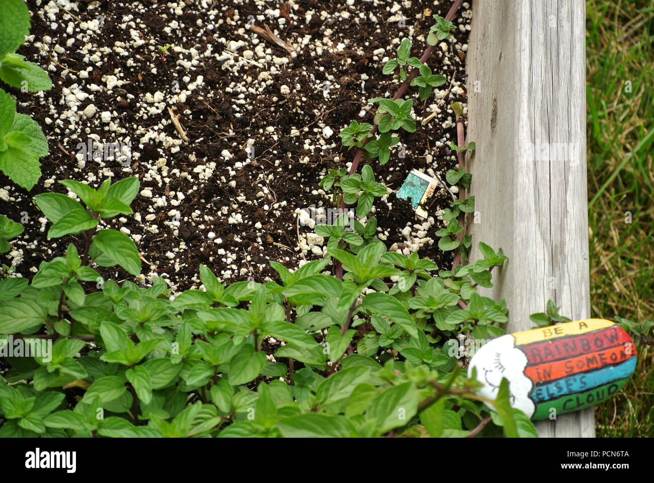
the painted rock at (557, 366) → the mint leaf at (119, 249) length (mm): 318
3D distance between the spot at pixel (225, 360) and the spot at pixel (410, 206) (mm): 266
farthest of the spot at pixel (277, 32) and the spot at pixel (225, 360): spot at pixel (277, 32)
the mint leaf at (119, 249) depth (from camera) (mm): 622
